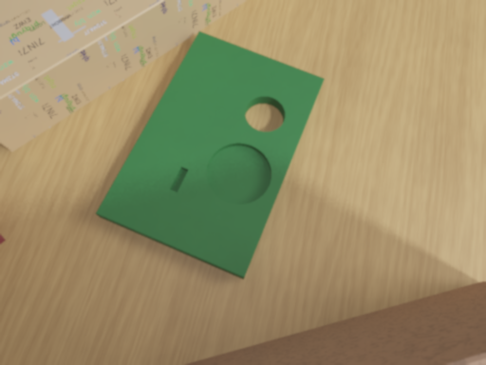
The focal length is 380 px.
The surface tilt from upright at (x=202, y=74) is 90°.
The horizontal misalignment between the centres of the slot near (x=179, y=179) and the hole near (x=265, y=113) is 7.3 centimeters.
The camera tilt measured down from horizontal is 71°.
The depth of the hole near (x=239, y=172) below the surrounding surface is 0.4 centimeters.
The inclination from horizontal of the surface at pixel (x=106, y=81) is 90°.
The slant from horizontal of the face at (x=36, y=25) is 0°.
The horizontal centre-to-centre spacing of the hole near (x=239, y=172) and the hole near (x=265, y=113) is 4.6 centimeters.
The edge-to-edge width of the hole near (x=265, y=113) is 2.7 centimeters.
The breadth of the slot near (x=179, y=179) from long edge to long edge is 0.5 centimeters.
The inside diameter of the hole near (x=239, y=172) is 4.2 centimeters.
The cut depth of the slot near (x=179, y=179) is 0.4 centimeters.
